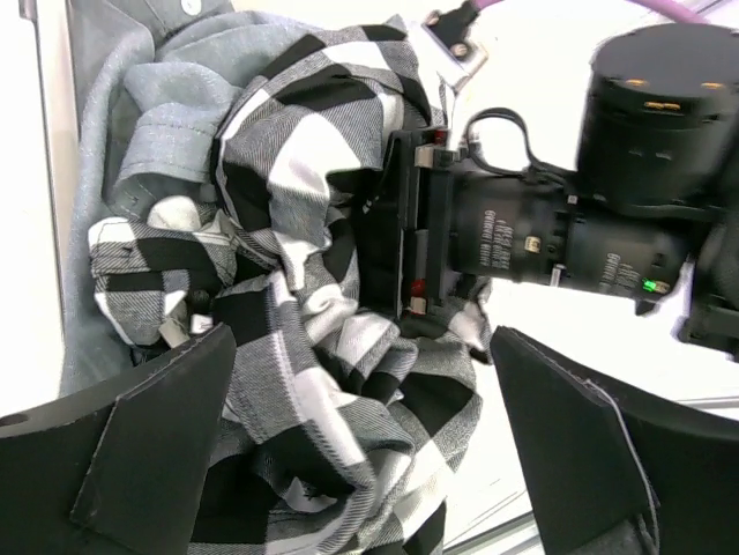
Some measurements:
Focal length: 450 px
From the viewpoint of this photo, the spot at (286, 95) is 21 centimetres away.
From the look of it, the spot at (704, 319) is 18 centimetres from the camera.
The direct distance between the spot at (704, 319) and the spot at (625, 126) works out to 9 centimetres.
The distance between the lens and the spot at (473, 242) is 22 centimetres.
From the viewpoint of this photo, the spot at (625, 126) is 16 centimetres away.
